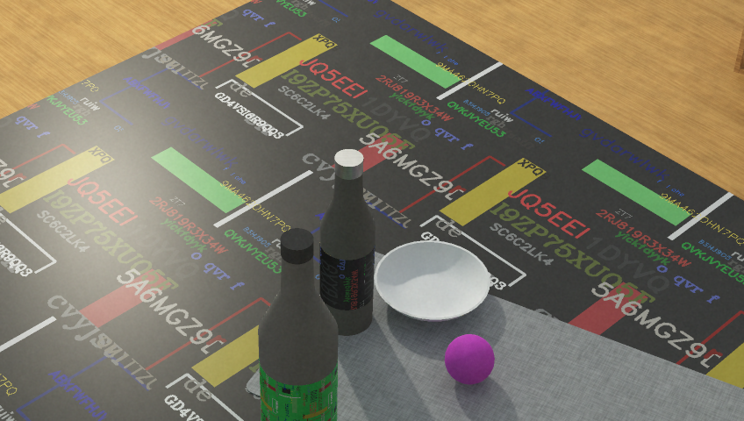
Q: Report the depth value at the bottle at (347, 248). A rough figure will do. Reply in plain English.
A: The bottle at (347, 248) sits about 1.5 metres away.
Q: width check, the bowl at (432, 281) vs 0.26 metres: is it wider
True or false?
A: False.
